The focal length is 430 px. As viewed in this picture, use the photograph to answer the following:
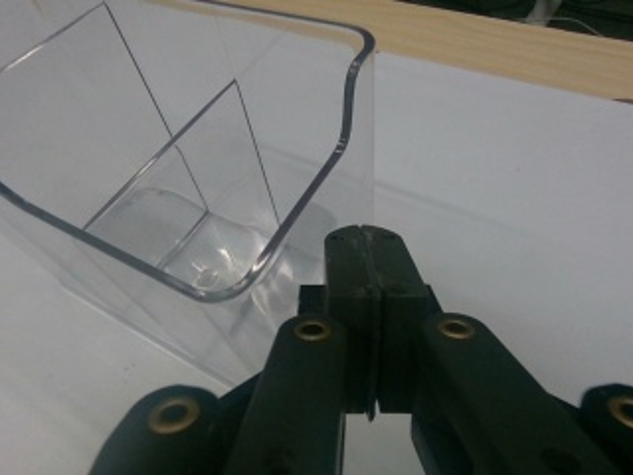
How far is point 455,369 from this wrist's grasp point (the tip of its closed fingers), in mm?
53

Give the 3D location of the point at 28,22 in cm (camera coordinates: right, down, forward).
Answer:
(-22.7, -16.9, 33.9)

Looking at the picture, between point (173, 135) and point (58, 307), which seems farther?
point (173, 135)

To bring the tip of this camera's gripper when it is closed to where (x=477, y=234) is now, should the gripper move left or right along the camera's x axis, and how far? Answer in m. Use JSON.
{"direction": "right", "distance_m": 0.056}

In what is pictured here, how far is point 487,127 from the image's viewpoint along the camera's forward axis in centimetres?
21.0

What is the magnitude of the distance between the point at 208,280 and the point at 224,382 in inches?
1.85

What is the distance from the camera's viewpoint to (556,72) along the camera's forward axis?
0.26 m

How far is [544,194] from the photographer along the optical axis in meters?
0.18

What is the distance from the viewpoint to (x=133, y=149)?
23.2cm

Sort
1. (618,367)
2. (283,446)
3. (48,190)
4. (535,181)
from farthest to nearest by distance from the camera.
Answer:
(48,190) → (535,181) → (618,367) → (283,446)

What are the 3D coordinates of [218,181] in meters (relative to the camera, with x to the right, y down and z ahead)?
(-0.048, -0.027, 0.210)

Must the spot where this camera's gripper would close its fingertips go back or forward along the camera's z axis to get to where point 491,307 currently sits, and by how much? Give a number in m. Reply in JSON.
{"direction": "forward", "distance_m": 0.043}

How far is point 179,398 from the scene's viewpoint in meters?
0.06

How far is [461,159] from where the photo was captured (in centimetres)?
20.0

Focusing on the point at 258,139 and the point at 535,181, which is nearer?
the point at 535,181

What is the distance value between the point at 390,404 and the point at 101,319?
13.5cm

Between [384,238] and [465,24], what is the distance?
267mm

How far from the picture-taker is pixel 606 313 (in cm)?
14.9

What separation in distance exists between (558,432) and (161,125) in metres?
0.24

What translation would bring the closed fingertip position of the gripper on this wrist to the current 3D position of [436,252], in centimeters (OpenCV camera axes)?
(3.8, 0.0, 6.0)

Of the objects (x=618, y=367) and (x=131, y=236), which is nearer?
(x=618, y=367)

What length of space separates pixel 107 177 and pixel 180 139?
0.137ft

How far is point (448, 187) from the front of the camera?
0.628 feet

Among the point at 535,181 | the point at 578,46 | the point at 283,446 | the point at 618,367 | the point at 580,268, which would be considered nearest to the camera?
the point at 283,446

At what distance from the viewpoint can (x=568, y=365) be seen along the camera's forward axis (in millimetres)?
141

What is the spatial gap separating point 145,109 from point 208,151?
0.196ft

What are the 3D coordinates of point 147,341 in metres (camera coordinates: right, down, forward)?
(-0.064, 0.040, 0.164)
